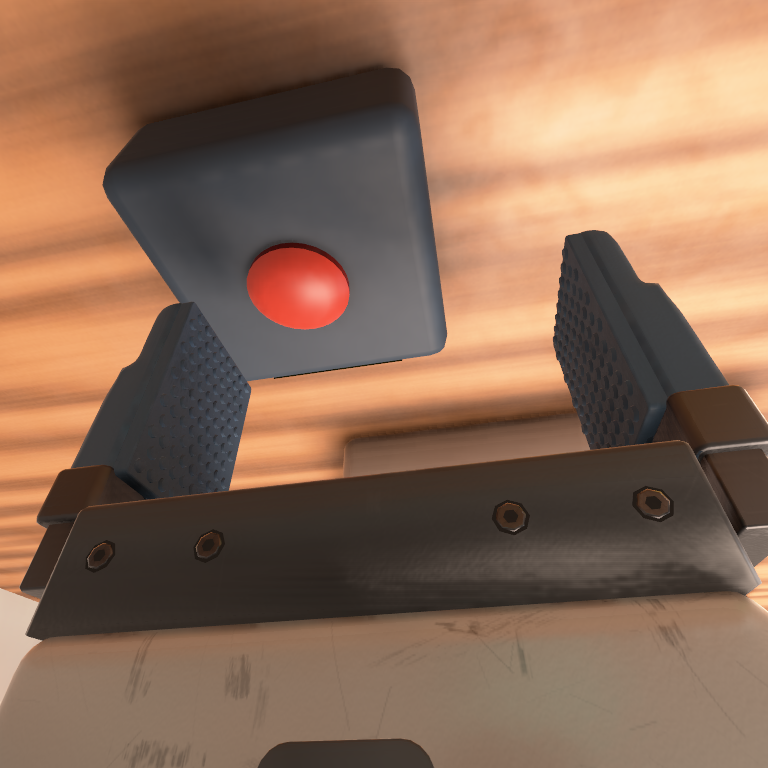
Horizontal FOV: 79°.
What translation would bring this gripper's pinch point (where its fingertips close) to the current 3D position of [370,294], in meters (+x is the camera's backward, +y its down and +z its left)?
(-0.038, -0.016, 0.005)

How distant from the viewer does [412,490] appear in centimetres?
6.7

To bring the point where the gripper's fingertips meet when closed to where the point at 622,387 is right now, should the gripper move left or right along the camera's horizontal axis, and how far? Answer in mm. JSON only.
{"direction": "right", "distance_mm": 45}

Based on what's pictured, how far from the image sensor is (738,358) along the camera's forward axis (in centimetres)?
26.1

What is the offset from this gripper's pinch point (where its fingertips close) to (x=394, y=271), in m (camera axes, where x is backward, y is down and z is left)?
(-0.031, -0.022, -0.004)

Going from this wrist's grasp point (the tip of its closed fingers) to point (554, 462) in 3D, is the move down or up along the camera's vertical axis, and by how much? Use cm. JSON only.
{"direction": "down", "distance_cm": 2.8}

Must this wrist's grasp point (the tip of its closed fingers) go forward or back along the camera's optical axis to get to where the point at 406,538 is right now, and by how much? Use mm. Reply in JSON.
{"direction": "back", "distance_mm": 68}

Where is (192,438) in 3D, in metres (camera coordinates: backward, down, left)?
(-0.113, 0.013, 0.047)

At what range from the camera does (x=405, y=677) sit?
2.02 inches

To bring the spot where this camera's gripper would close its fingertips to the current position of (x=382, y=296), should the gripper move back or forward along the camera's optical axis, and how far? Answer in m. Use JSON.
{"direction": "forward", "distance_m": 0.039}

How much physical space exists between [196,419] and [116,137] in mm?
124

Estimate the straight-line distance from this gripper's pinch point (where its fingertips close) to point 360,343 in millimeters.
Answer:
58

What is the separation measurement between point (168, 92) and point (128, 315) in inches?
4.52

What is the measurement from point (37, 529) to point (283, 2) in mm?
489

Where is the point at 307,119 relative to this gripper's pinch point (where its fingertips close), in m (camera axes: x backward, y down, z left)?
(0.000, -0.058, 0.022)

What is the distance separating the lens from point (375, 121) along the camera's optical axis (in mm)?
126

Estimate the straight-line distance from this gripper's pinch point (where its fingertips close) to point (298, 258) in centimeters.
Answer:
4.2

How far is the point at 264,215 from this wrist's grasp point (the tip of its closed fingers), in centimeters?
5.4

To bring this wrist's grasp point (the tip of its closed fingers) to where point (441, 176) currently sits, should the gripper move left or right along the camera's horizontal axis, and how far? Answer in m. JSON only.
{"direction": "right", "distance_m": 0.023}

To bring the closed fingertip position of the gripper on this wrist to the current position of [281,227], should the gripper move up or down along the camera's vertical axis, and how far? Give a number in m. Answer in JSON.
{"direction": "up", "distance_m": 0.033}
